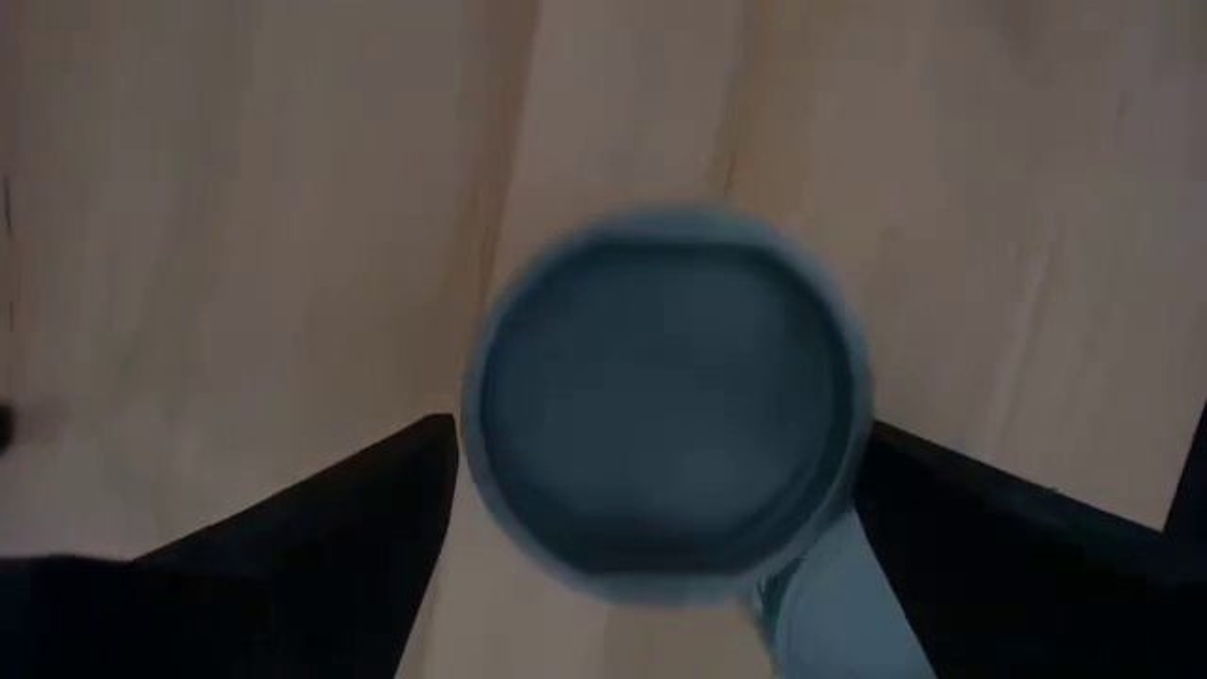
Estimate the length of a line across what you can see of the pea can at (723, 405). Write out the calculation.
Physical span ≈ 6.5 cm
Endpoints: (462, 405), (870, 405)
Apparent span = 870 − 462 = 408 px
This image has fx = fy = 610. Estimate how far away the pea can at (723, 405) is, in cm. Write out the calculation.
Distance = focal length × physical span / apparent span = 610 × 6.5 / 408 = 9.7 cm
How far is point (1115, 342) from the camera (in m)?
0.154
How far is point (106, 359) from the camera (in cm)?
13.0
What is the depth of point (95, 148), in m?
0.125
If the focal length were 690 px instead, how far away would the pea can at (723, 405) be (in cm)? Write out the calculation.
Distance = focal length × physical span / apparent span = 690 × 6.5 / 408 = 11.0 cm
